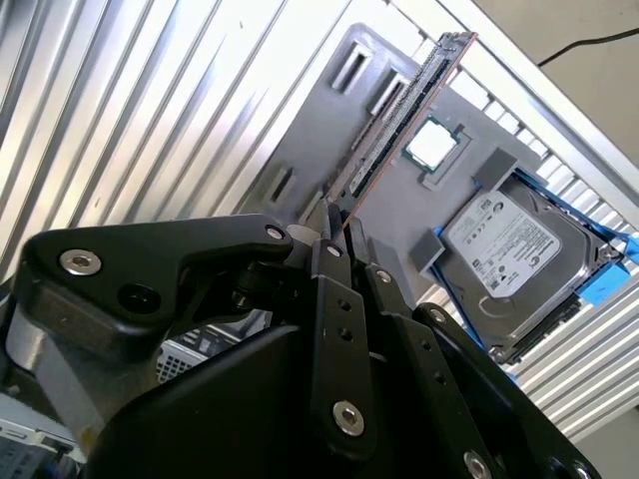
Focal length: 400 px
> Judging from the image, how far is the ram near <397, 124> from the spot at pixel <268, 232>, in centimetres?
about 7.2 cm
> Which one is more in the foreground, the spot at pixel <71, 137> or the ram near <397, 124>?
the ram near <397, 124>
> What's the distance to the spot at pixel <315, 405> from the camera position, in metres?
about 0.062 m
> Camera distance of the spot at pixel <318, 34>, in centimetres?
about 30.3 cm
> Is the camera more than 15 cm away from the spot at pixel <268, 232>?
no
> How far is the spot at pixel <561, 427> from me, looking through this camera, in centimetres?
about 53.1 cm
